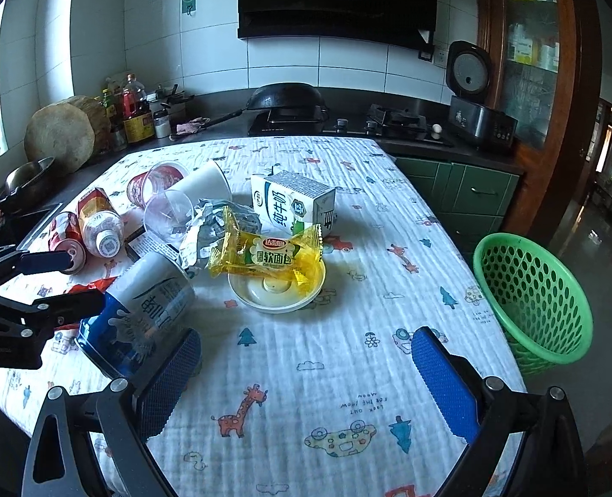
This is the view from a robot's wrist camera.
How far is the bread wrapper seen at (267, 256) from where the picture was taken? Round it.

The bread wrapper seen at (267, 256) sits about 9in away.

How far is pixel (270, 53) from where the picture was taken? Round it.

Pixel (270, 53) sits about 38in away.

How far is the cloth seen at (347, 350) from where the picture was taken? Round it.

The cloth seen at (347, 350) sits about 8in away.

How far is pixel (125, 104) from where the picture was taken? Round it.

Pixel (125, 104) sits about 27in away.

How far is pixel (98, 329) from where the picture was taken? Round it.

Pixel (98, 329) sits about 6in away.

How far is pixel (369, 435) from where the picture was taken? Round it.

Pixel (369, 435) sits about 6in away.

